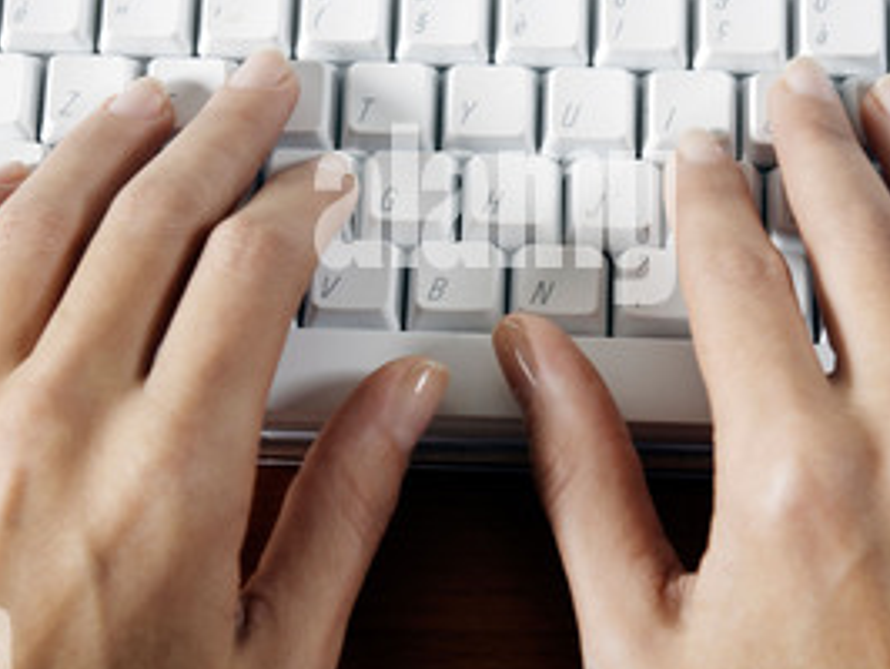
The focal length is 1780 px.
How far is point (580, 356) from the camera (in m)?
0.312
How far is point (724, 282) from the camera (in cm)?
30.5
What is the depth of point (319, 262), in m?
0.317
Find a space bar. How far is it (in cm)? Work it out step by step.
Position in the image: (480, 379)
Endpoints: (279, 369), (700, 386)
Size in pixels = √((700 − 279)² + (386 − 369)²) = 421 px
Real size ≈ 7.5 cm
Distance = focal length × real size / size in pixels = 1780 × 7.5 / 421 = 31.7 cm
